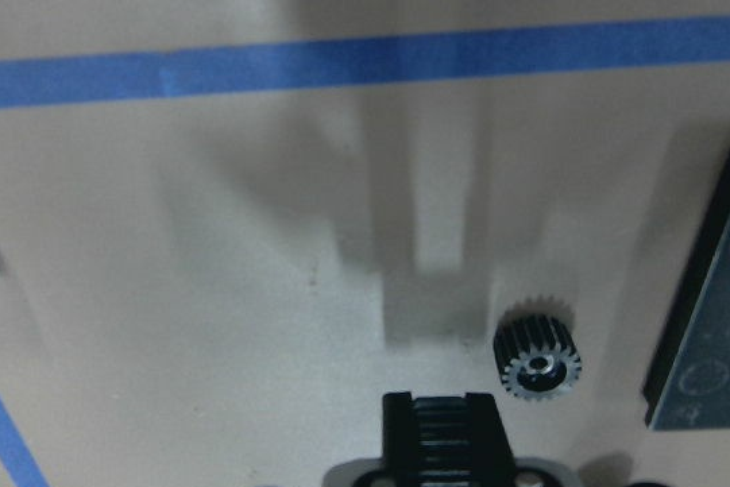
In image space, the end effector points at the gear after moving up.
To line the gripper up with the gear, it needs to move 1.0 inches right.
